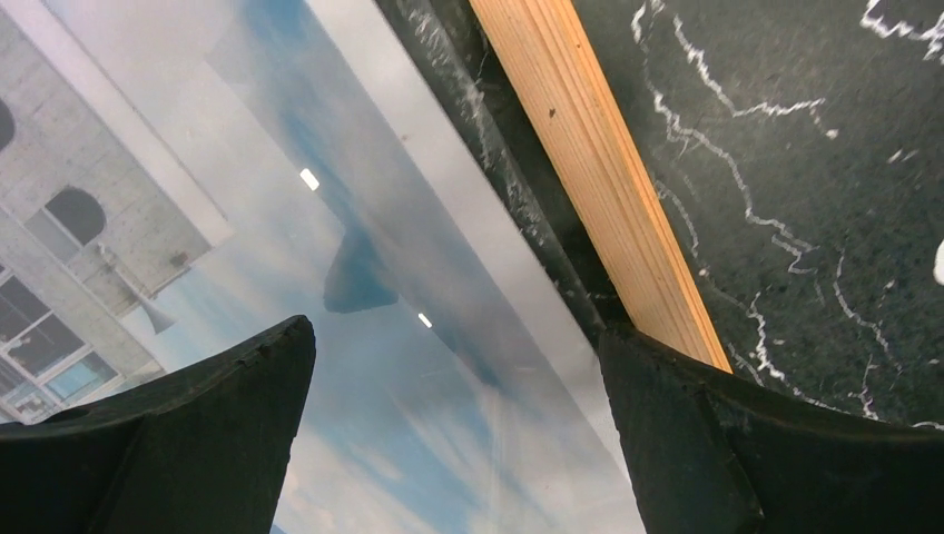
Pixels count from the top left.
Query: how far is the pane at pixel column 50, row 342 off the gripper centerline, left or right (metres)? Number only. Count right as positive.
Result: -0.156
Query: What's the forward offset of the pane at pixel column 50, row 342 from the fingertips along the tool axis (metres)? Number only.
Result: 0.014
